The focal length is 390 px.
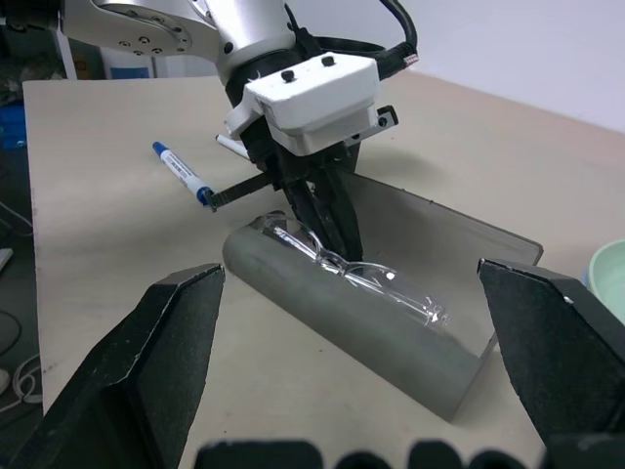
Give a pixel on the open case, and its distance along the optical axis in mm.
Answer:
(366,327), 183 mm

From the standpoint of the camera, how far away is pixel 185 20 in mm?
204

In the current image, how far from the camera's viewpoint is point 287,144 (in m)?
0.173

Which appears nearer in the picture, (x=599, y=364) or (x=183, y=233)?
(x=599, y=364)

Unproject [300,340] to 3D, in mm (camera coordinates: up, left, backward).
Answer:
(-55, 4, -199)

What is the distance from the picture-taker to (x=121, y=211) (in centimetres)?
28.9

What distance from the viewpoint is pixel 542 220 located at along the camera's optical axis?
0.333m

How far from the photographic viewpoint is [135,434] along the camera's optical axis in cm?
6.1

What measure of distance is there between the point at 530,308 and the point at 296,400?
0.120m

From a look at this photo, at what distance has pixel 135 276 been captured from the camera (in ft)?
0.756

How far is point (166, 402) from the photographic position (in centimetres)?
6.8

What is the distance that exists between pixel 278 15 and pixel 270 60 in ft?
0.095

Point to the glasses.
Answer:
(344, 266)

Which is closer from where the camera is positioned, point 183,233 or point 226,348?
point 226,348

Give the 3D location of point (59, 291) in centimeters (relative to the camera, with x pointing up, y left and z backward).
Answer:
(-3.2, 14.0, -21.4)

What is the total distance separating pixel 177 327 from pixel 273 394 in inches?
4.43

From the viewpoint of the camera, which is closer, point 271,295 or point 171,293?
point 171,293

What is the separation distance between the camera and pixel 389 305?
7.51 inches

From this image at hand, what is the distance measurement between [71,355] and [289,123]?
5.77 inches
